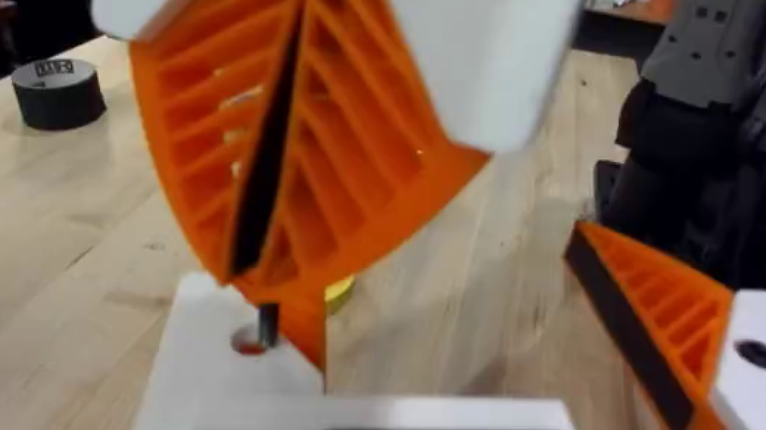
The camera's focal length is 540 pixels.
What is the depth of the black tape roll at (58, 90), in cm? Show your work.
Real span ≈ 8.4 cm
Opposite edges: (18, 103), (99, 84)
Span in pixels = √((99 - 18)² + (103 - 84)²) = 83 px
Depth = focal length × real span / span in pixels = 540 × 8.4 / 83 = 54.7 cm
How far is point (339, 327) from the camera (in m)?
0.373
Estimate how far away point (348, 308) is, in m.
0.389
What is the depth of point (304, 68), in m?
0.114
